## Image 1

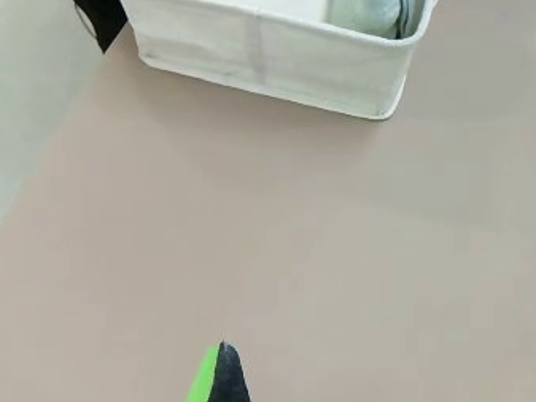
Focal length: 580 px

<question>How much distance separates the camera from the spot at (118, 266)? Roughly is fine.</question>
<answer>Approx. 54 cm.</answer>
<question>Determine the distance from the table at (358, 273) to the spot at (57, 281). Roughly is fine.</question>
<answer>Approx. 29 cm.</answer>
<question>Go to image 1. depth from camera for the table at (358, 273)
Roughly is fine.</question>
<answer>Approx. 53 cm.</answer>
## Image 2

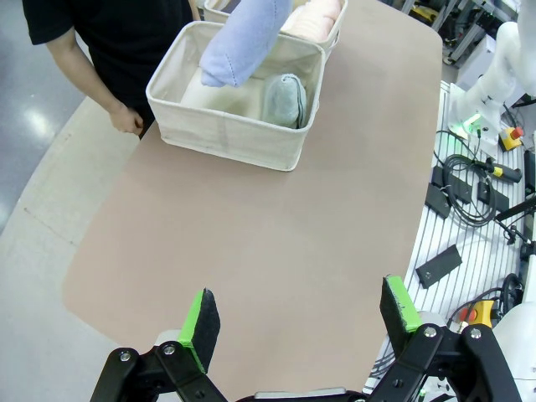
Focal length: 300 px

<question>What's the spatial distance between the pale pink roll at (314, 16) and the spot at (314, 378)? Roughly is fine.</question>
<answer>Approx. 72 cm.</answer>
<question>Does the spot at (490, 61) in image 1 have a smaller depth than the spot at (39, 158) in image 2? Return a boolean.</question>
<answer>True</answer>
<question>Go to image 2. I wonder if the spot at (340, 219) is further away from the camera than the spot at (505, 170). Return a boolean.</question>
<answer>False</answer>
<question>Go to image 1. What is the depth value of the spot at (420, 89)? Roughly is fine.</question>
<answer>Approx. 59 cm.</answer>
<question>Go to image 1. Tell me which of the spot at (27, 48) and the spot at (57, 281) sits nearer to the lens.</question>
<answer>The spot at (57, 281).</answer>
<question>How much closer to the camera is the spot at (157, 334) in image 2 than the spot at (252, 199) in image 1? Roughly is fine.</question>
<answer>9 cm.</answer>
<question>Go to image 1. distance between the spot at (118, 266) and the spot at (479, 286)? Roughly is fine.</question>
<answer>Approx. 35 cm.</answer>
